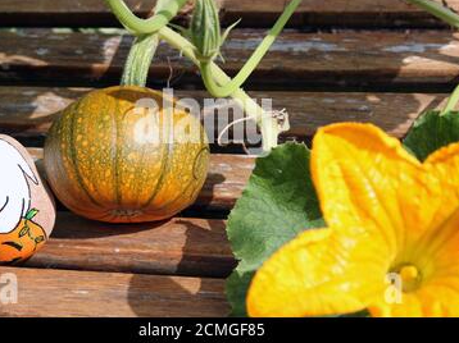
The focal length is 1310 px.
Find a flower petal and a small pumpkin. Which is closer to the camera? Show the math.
Flower petal: pixel (319, 277), depth ≈ 60.4 cm
Small pumpkin: pixel (126, 155), depth ≈ 75.1 cm
Comparison: 60.4 < 75.1
Closer to the camera: flower petal
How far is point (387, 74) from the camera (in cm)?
86.9
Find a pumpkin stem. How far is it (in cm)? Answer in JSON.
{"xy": [151, 40], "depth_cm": 77.8}
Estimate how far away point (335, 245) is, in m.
0.612
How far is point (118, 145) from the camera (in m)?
0.751
